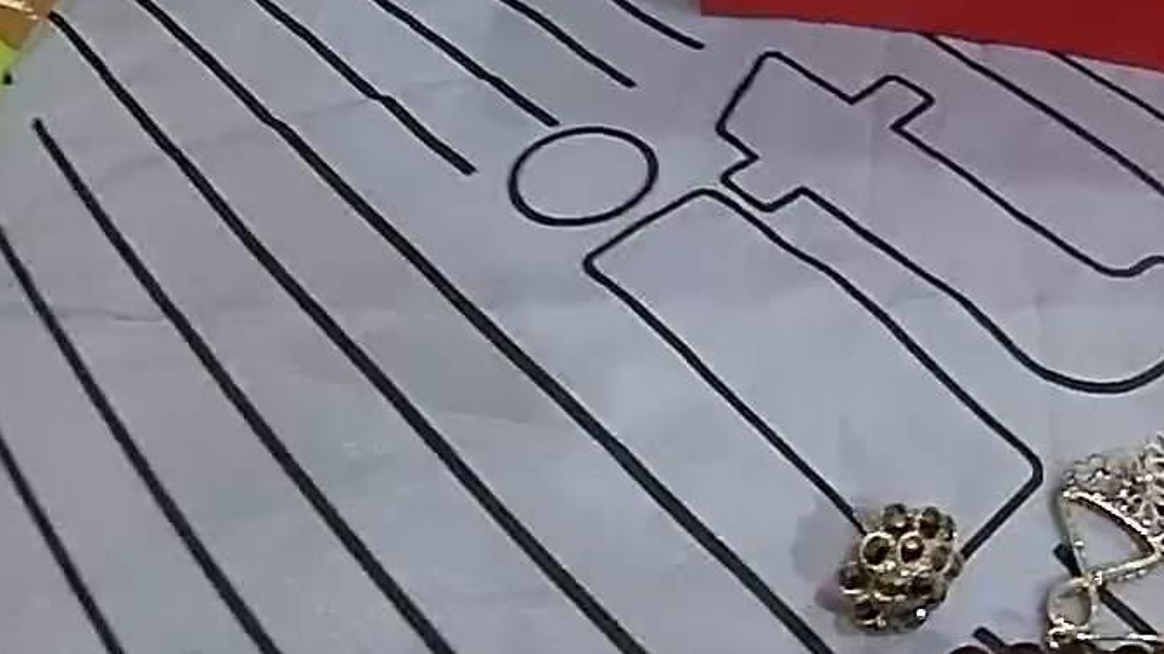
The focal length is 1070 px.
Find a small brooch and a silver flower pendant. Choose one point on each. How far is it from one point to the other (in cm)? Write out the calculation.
Small brooch: at (895, 568), depth ≈ 13.2 cm
Silver flower pendant: at (1159, 507), depth ≈ 14.4 cm
Gap in the image plane ≈ 4.7 cm
Depth gap = 14.4 - 13.2 = 1.2 cm
Total distance = √(gap in the image plane² + depth gap²) = √(4.7² + 1.2²) = 4.9 cm
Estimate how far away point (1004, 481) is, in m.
0.148
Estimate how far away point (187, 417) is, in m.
0.160
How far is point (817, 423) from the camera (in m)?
0.155
